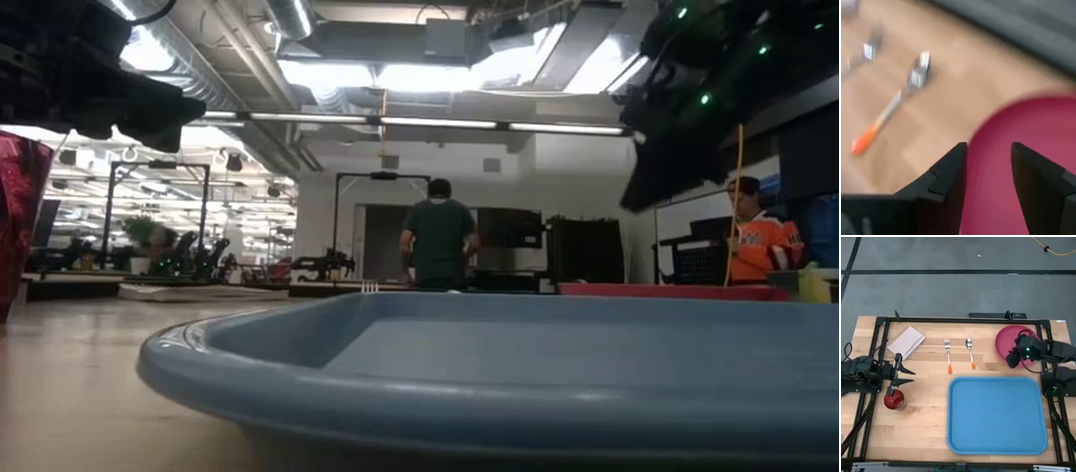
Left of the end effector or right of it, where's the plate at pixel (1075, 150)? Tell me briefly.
Going by the photo, right.
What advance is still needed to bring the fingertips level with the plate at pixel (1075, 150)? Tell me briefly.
About 13.3 cm, forward only.
